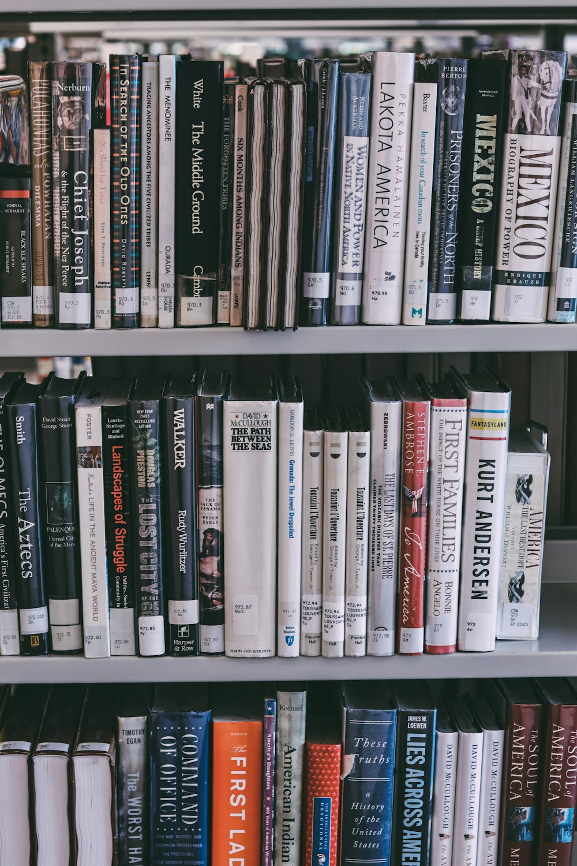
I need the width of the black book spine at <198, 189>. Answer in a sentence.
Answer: For the black book spine at <198, 189>, the width is 1.3 in.
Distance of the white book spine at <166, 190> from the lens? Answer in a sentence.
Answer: The scene depth at the white book spine at <166, 190> is 38.7 in.
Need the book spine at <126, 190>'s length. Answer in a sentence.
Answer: At its longest, the book spine at <126, 190> measures roughly 9.0 in.
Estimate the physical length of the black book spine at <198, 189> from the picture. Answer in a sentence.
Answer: Along its longest axis, the black book spine at <198, 189> measures 8.8 in.
